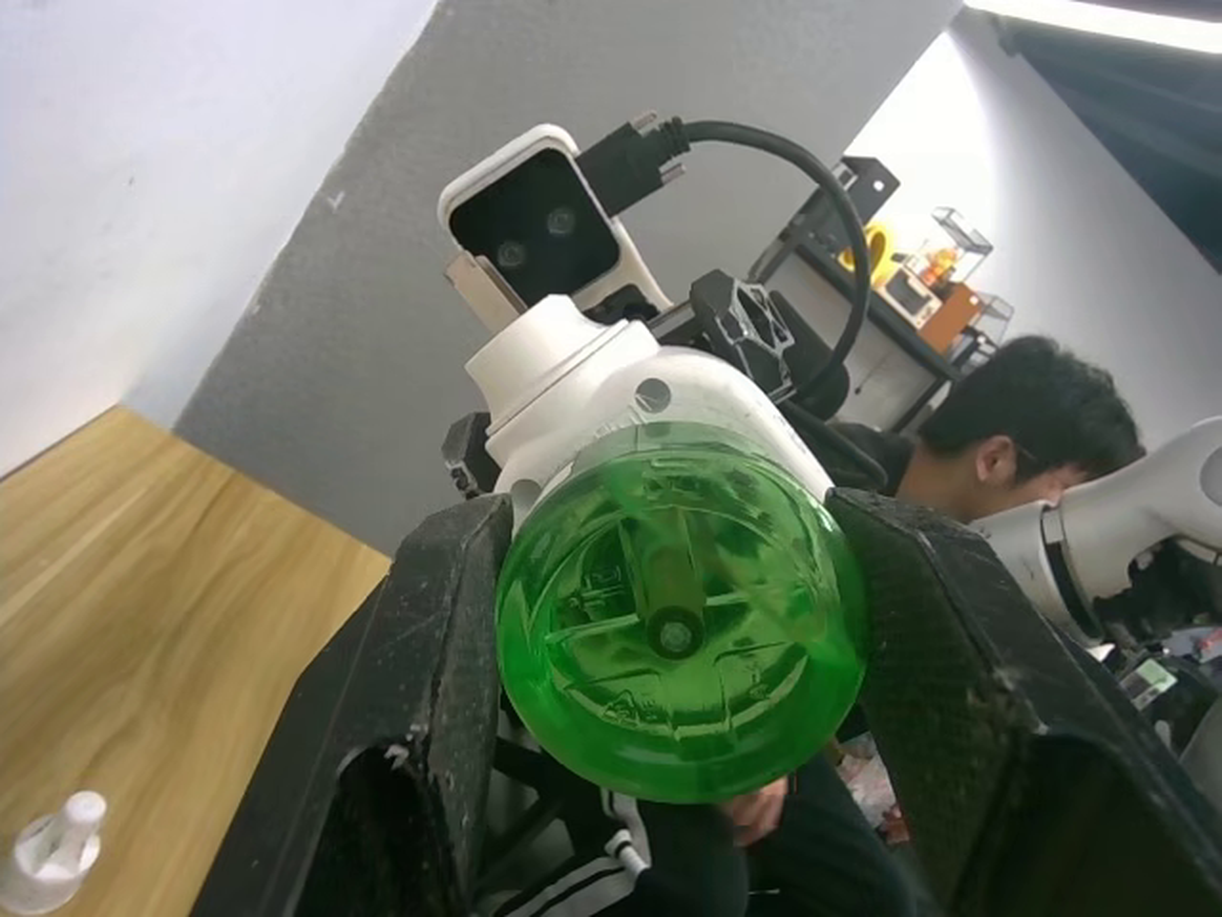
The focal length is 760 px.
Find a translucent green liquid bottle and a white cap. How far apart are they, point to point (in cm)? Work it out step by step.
Translucent green liquid bottle: at (680, 606), depth ~ 9.1 cm
White cap: at (52, 858), depth ~ 24.7 cm
Offset in the image plane ~ 22.5 cm
Depth offset = 24.7 - 9.1 = 15.6 cm
Total distance = sqrt(offset in the image plane**2 + depth offset**2) = sqrt(22.5**2 + 15.6**2) = 27.4 cm
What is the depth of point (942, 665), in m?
0.07
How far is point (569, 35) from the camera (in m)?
0.59
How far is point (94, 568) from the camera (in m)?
0.38
